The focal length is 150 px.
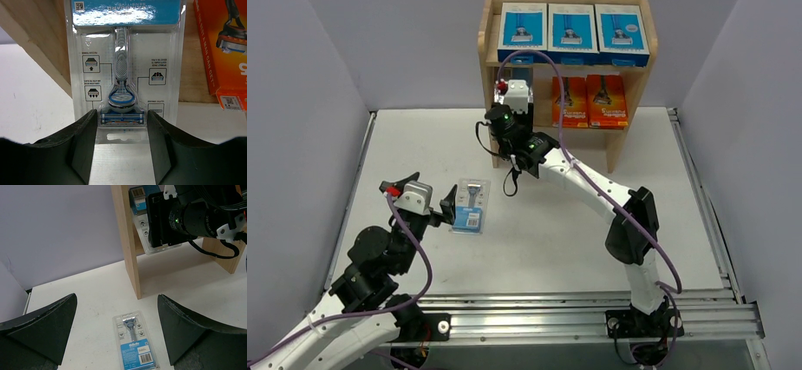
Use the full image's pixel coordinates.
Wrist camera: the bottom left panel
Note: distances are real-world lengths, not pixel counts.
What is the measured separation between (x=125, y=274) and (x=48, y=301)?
0.353 meters

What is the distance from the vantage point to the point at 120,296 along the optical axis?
0.599 m

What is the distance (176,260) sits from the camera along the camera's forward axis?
0.707 meters

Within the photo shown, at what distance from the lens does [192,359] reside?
0.075 m

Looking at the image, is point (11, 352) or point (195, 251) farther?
point (195, 251)

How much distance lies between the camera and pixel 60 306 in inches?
4.38

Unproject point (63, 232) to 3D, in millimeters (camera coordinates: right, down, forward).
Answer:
(-241, -191, 618)

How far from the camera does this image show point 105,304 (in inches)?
23.00

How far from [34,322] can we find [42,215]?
60.2 cm

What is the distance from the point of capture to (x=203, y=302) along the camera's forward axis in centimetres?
52.0

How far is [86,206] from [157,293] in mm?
432

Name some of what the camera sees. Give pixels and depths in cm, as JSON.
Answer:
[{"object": "flat-lying blister card", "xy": [133, 333], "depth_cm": 47.3}, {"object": "barcode", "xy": [145, 357], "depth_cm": 39.9}]

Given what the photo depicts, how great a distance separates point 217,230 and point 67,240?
0.583 m

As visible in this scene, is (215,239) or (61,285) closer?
(215,239)

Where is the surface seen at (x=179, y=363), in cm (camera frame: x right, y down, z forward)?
(3.5, 5.2, 9.2)

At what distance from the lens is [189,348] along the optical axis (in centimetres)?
7.9

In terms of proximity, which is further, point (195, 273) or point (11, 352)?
point (195, 273)

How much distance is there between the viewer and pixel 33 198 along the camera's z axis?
0.520 m
